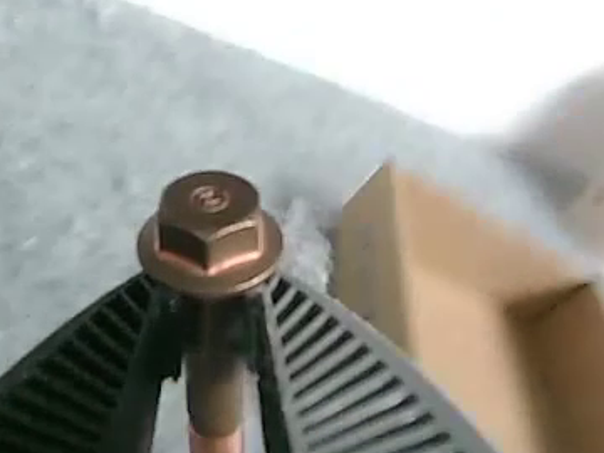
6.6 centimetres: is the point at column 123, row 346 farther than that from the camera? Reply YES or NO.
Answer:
YES.
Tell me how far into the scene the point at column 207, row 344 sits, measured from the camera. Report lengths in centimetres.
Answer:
12.2 centimetres.
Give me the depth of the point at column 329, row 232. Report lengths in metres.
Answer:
0.483 metres.
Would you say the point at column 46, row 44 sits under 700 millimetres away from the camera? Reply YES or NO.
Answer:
YES.
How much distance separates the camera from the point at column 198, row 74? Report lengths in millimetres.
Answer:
532 millimetres.
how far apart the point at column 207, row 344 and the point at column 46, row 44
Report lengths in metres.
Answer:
0.379 metres.
